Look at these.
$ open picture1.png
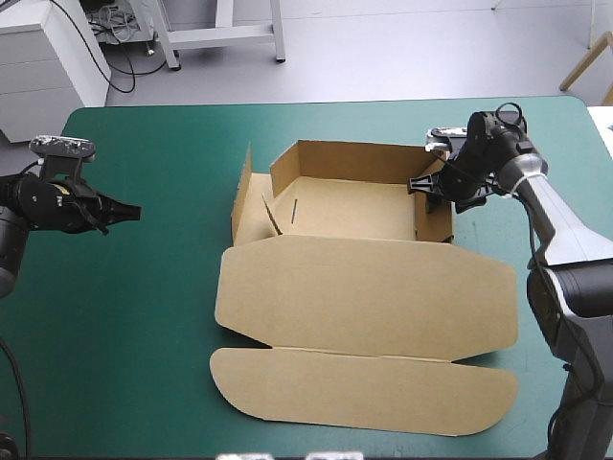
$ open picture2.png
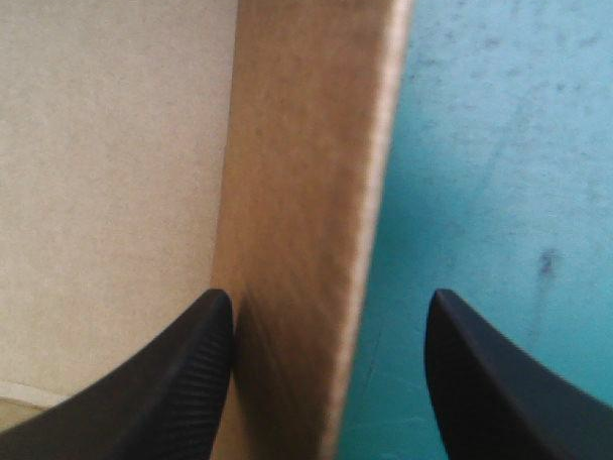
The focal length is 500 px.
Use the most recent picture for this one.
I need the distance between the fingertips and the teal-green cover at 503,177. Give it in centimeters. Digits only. 8.4
